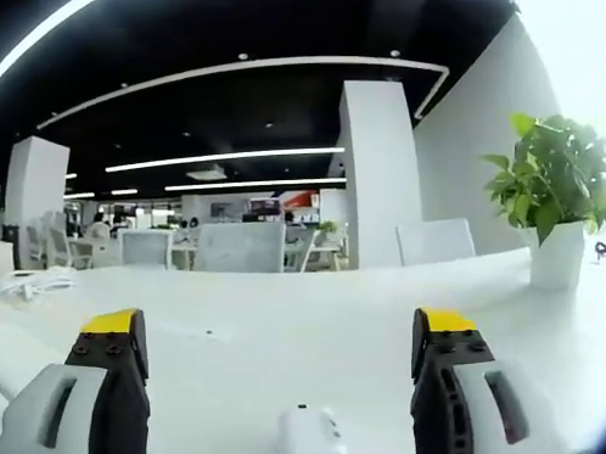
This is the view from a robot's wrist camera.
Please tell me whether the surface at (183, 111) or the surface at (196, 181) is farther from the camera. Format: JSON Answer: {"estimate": "surface at (196, 181)"}
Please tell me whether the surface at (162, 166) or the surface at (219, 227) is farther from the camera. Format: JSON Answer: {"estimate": "surface at (162, 166)"}
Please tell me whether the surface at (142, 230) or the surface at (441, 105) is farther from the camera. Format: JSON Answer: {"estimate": "surface at (441, 105)"}
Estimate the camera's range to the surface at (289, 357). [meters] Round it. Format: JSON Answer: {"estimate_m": 0.3}
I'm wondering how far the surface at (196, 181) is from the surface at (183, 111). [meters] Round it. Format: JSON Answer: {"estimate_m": 1.5}
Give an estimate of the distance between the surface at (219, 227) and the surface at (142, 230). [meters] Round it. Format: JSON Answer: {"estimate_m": 0.9}
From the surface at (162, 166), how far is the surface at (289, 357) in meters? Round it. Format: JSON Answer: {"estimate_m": 4.9}
